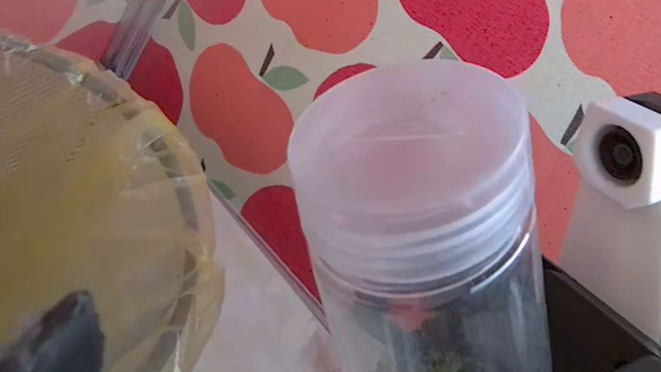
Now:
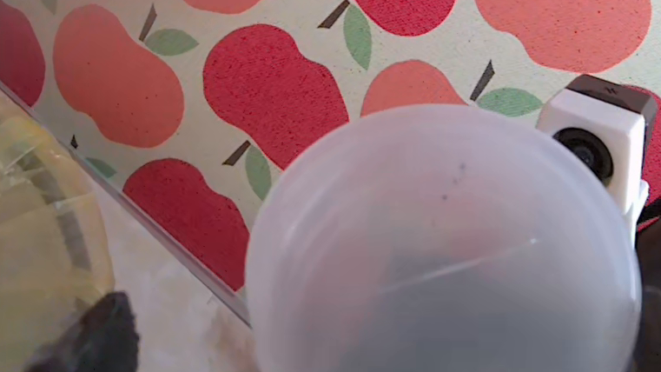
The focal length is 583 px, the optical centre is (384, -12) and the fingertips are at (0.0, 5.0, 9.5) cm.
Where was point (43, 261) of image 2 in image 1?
[164, 220]
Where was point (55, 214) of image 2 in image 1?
[174, 186]
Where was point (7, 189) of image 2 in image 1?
[142, 164]
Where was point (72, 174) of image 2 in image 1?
[189, 160]
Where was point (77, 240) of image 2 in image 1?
[190, 207]
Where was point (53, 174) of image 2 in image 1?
[175, 156]
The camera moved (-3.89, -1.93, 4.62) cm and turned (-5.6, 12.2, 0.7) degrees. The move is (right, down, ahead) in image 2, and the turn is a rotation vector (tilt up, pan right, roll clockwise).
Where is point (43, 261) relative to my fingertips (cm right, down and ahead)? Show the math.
Same point in image 1: (164, 220)
Lens distortion: small
Corrected for the turn = (164, 220) rotated by (5.6, -12.2, -0.7) degrees = (22, 181)
Shift in y = 181 - 261 = -80 px
Pixels from centre = 181 - (-12) = 193 px
Depth = (focal length * move down - pixels from centre * move ahead) / shift = (583 * (-1.93) - 193 * 4.62) / (-80) = (-1125.19 - 891.66) / (-80) = -2016.85 / (-80) = 25.2 cm
Right of the camera ~ -14.7 cm
Down from the camera ~ 11.0 cm
From the fingertips = (right, down, depth) - fingertips = (-14.7, 11.0, 25.2) - (0.0, 5.0, 9.5) = (-14.7, 6.0, 15.7) cm
Would closing now pinch that exact spot? no
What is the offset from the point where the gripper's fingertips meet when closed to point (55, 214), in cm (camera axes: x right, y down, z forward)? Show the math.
Same point in image 1: (174, 186)
Lens distortion: small
Corrected for the turn = (174, 186) rotated by (5.6, -12.2, -0.7) degrees = (31, 145)
Shift in y = 145 - 214 = -69 px
Pixels from centre = 145 - (-12) = 157 px
Depth = (focal length * move down - pixels from centre * move ahead) / shift = (583 * (-1.93) - 157 * 4.62) / (-69) = (-1125.19 - 725.34) / (-69) = -1850.53 / (-69) = 26.8 cm
Right of the camera ~ -15.1 cm
Down from the camera ~ 9.7 cm
From the fingertips = (right, down, depth) - fingertips = (-15.1, 9.7, 26.8) - (0.0, 5.0, 9.5) = (-15.1, 4.7, 17.3) cm
Would closing now pinch that exact spot? no
